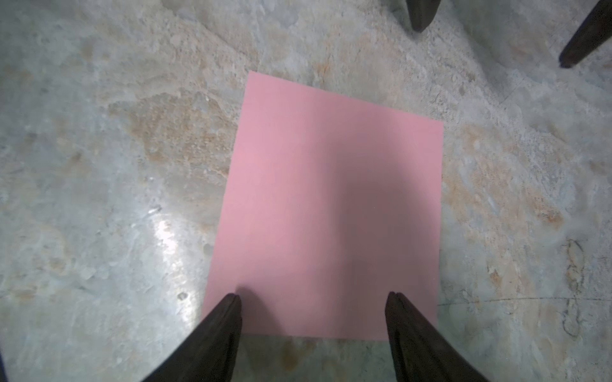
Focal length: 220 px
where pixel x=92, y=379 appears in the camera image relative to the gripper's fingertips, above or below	below
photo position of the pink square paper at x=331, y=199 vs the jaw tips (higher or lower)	higher
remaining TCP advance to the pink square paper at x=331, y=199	4.0 centimetres
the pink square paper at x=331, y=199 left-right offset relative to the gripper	right: 1.0 centimetres
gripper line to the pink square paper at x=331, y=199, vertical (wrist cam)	up: 3.1 centimetres
